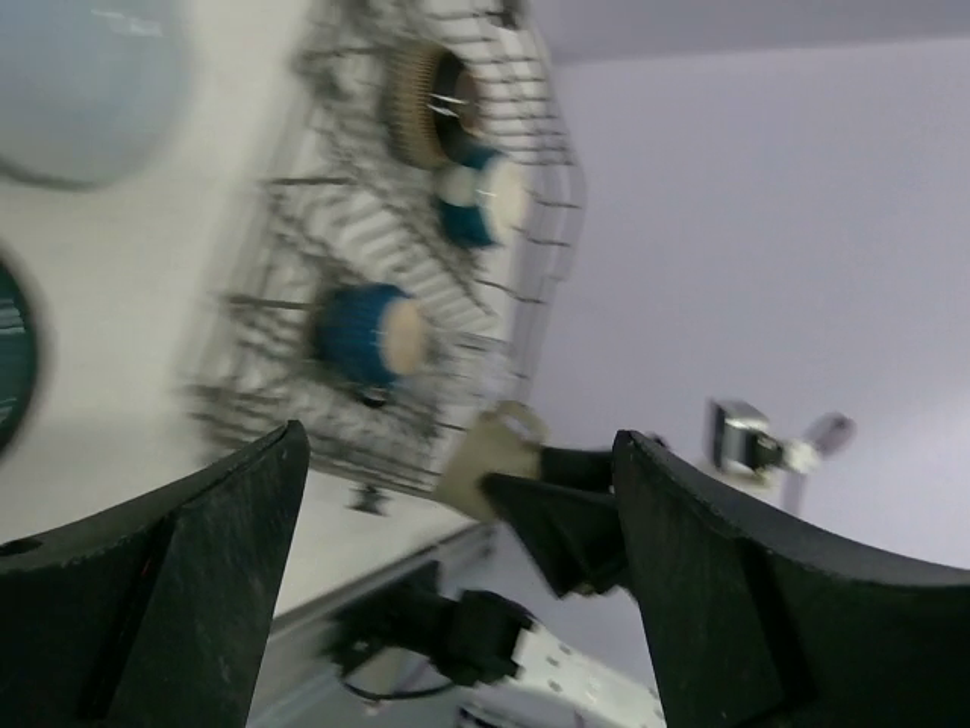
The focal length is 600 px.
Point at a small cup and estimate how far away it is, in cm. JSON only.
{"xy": [482, 193], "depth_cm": 60.6}
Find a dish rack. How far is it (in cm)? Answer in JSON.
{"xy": [344, 216], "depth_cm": 49.5}
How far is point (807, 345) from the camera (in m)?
0.762
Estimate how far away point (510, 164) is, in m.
0.631
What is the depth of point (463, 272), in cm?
70.6
